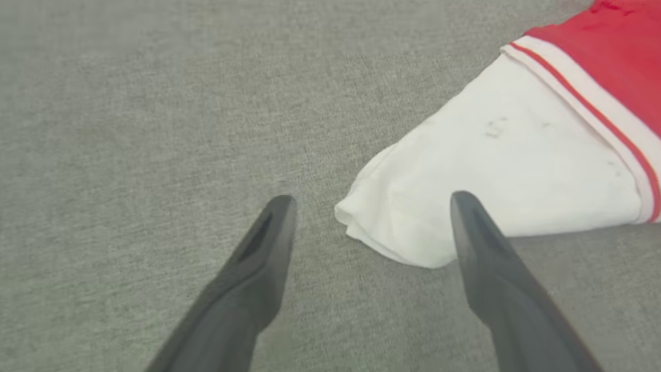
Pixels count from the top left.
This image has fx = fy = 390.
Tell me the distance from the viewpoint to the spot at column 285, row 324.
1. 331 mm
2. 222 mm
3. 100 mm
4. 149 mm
4
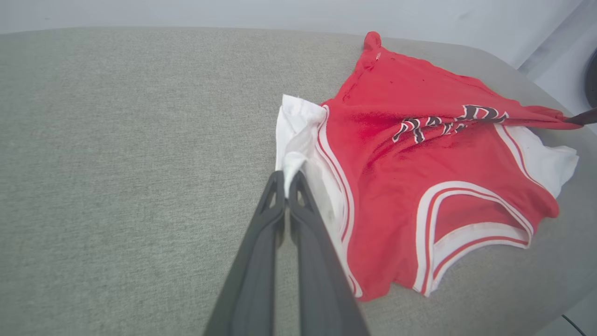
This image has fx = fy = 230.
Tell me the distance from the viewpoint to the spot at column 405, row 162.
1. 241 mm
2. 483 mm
1
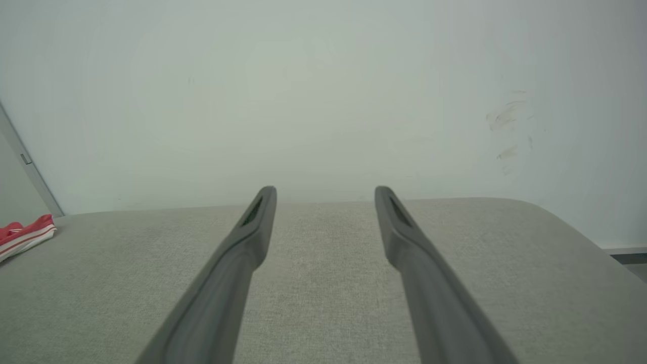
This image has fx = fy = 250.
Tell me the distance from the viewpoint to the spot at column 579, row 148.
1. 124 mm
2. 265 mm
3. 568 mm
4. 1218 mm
3
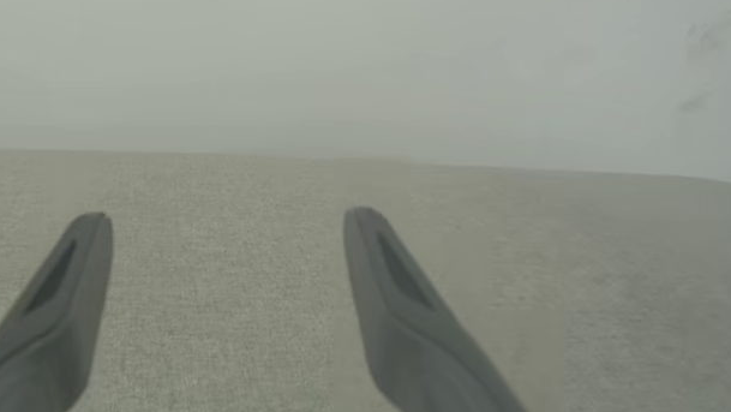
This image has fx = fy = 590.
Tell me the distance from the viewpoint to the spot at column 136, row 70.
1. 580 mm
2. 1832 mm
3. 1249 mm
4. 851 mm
1
